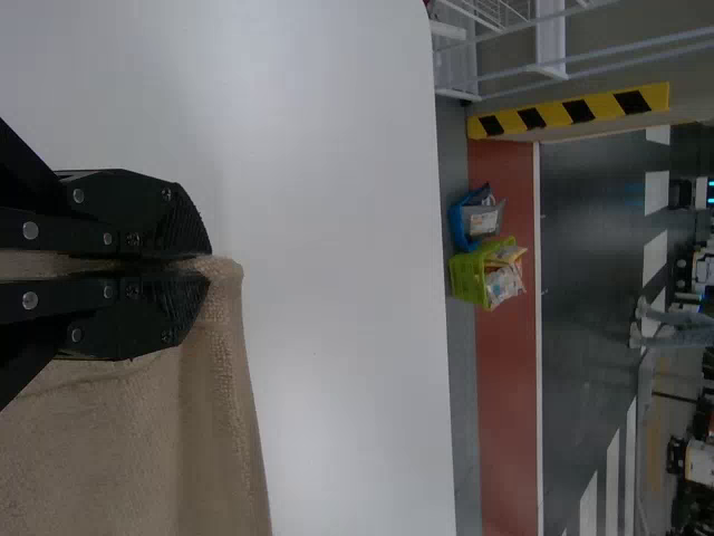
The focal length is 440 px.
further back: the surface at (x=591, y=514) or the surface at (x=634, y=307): The surface at (x=634, y=307).
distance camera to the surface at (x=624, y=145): 4.53 m.
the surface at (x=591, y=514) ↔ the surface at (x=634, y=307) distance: 2.45 m.
